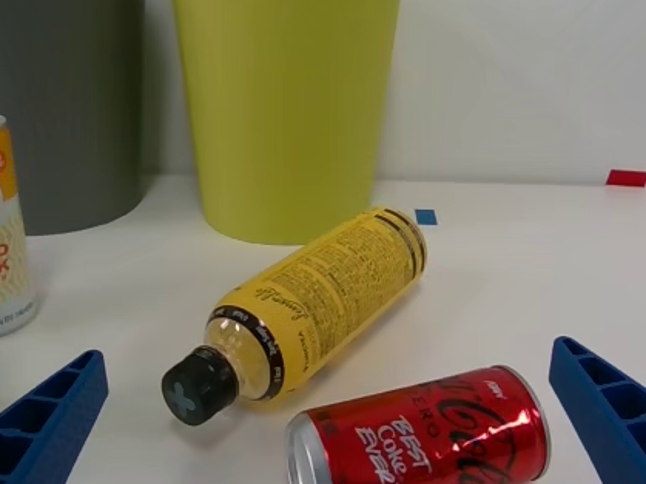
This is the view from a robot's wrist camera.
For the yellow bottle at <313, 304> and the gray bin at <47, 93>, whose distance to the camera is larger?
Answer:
the gray bin
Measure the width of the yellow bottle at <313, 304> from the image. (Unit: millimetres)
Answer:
63 millimetres
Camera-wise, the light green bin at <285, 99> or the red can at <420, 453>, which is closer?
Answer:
the red can
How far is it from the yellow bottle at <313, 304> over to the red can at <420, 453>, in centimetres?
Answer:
10.4 centimetres
